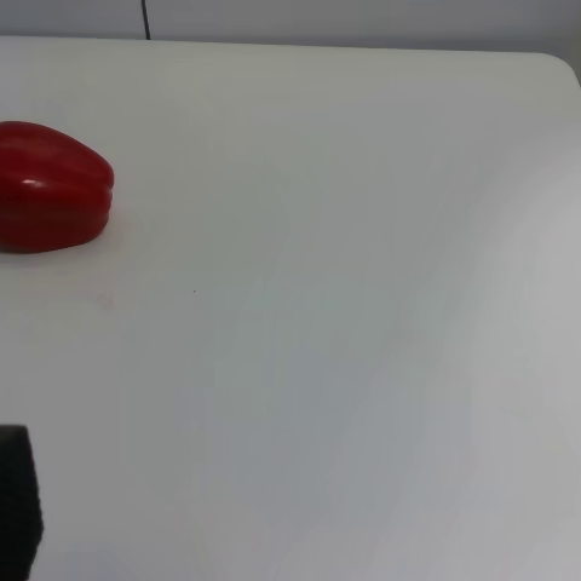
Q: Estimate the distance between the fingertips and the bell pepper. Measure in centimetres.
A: 39.4
